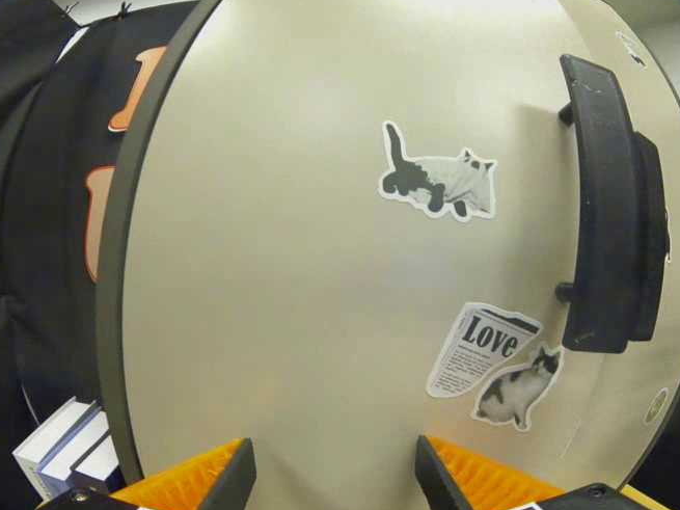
<question>If I'm looking through this camera, how far away is the spot at x=104, y=477?</question>
<answer>That's 168mm.</answer>
<question>Does the spot at x=220, y=478 appear deeper in the image than the spot at x=267, y=157? Return a boolean.</question>
<answer>False</answer>
<question>Distance of the spot at x=277, y=306 relative to the spot at x=332, y=237?</question>
<answer>Straight line: 46mm.</answer>
<question>what's the real distance the spot at x=220, y=478 to the spot at x=104, y=477</question>
<answer>Approximately 214mm.</answer>
<question>Please determine how far apart the spot at x=267, y=157 and the spot at x=476, y=102 are.</question>
<answer>121mm or so.</answer>
<question>Estimate depth: the spot at x=332, y=237.</question>
<answer>Somewhere near 156mm.</answer>
